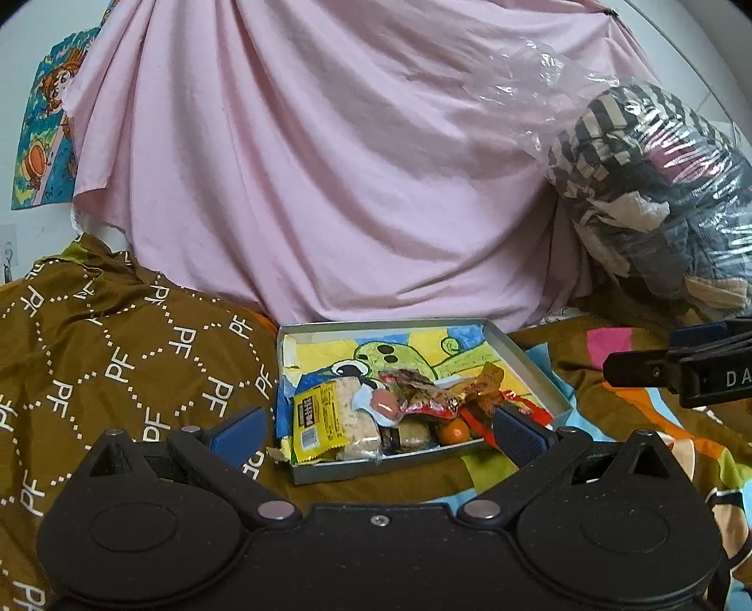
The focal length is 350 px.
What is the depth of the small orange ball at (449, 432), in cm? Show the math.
True size: about 3.4 cm
Opposite edges: (438, 435), (469, 428)
Size in the image = sqrt((469 - 438)^2 + (435 - 428)^2) = 32 px
Depth = focal length * true size / size in the image = 350 * 3.4 / 32 = 37.2 cm
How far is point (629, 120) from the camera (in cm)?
34.3
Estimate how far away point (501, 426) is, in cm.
12.9
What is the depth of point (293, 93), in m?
0.434
